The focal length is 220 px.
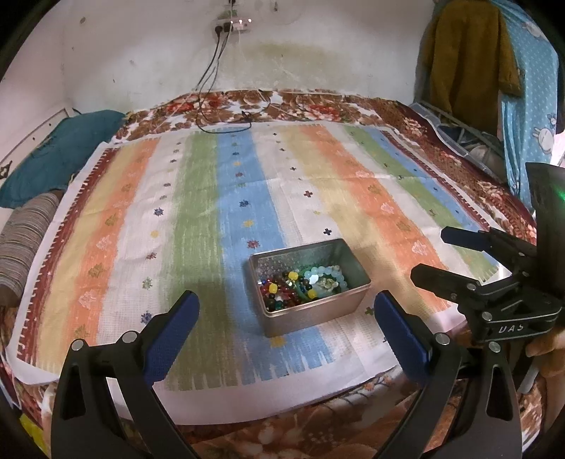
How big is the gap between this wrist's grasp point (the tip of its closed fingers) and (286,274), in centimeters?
19.2

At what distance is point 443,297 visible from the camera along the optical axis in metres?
0.11

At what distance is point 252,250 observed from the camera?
369mm

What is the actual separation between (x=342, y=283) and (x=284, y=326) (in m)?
0.12

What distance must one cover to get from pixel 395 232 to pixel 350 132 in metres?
0.56

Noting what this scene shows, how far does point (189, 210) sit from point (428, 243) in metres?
0.53

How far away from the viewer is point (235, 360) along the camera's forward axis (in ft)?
0.76

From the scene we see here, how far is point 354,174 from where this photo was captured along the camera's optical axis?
1.861 feet

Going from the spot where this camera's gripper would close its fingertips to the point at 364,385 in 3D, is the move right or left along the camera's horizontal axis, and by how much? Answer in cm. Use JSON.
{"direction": "right", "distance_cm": 9.2}

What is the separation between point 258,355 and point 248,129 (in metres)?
0.73

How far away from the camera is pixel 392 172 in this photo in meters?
0.62

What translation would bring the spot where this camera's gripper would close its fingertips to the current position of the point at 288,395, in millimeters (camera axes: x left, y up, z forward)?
(-2, -153, 68)

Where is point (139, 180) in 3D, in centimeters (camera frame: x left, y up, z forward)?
(40.2, 14.5, 48.4)

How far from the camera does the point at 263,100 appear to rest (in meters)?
0.88

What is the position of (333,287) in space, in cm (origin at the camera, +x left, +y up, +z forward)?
(-7.3, -8.4, 32.4)

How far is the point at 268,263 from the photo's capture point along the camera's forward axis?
302 mm

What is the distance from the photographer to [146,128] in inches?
27.74

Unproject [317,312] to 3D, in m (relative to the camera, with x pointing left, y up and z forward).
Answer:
(-0.038, -0.096, 0.251)

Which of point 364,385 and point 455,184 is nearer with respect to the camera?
point 364,385

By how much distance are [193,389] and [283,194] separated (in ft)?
1.35

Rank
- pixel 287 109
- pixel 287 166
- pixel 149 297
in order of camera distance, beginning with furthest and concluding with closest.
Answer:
pixel 287 109 → pixel 287 166 → pixel 149 297

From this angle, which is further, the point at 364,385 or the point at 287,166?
the point at 287,166

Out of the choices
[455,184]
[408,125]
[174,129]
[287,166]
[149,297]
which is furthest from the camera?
[408,125]

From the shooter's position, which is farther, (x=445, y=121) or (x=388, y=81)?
(x=388, y=81)

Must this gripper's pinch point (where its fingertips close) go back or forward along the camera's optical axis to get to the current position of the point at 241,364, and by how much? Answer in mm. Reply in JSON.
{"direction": "forward", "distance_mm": 98}

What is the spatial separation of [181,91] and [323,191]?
0.91 m

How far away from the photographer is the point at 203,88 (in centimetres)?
84.1
